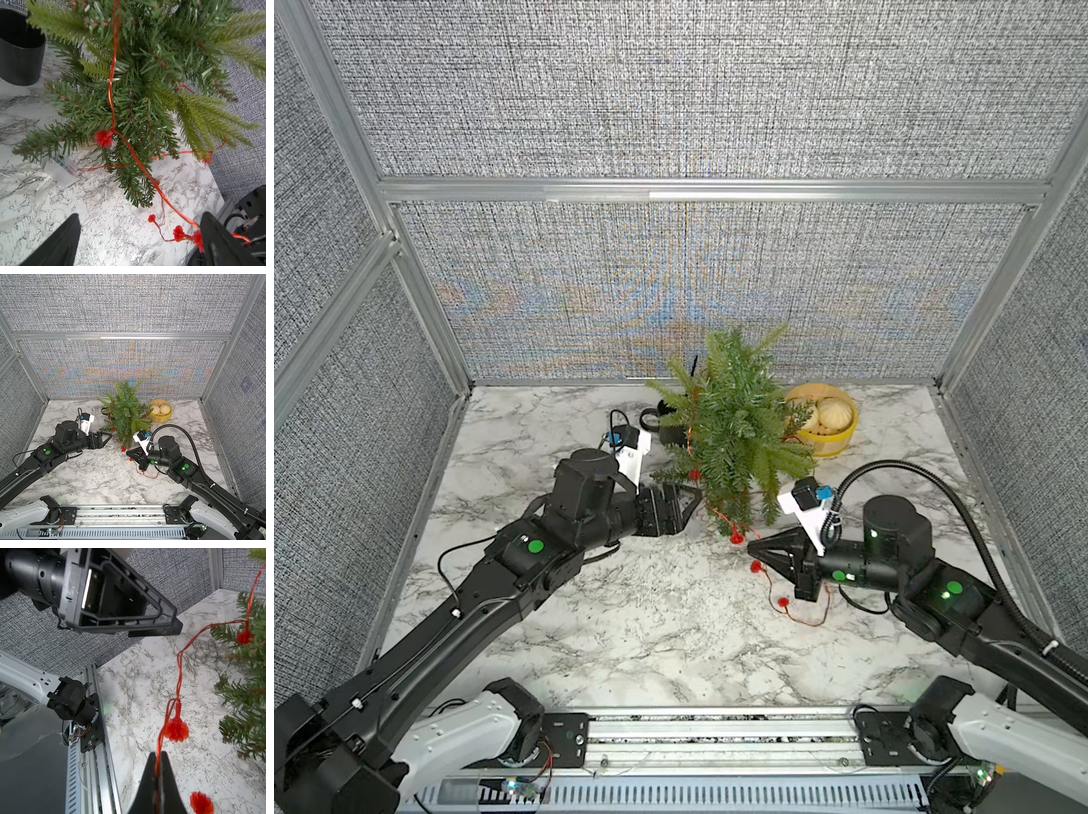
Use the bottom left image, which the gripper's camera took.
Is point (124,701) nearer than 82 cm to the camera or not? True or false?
True.
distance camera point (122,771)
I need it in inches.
14.3
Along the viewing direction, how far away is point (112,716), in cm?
49.6
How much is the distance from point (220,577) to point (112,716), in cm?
78.6
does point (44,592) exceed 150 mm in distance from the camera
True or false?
True.
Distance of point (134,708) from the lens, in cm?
47.0
